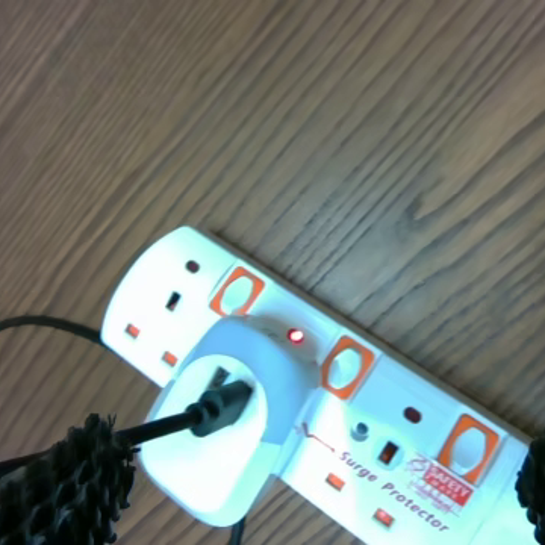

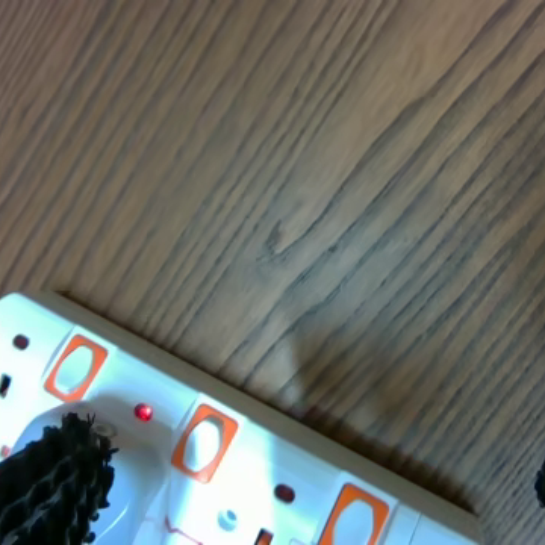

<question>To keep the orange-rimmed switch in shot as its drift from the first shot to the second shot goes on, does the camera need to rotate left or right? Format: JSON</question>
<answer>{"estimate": "left"}</answer>
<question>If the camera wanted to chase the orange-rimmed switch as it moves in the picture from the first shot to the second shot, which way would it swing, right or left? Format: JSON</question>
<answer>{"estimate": "left"}</answer>
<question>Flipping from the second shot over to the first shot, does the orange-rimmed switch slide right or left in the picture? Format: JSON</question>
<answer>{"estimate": "right"}</answer>
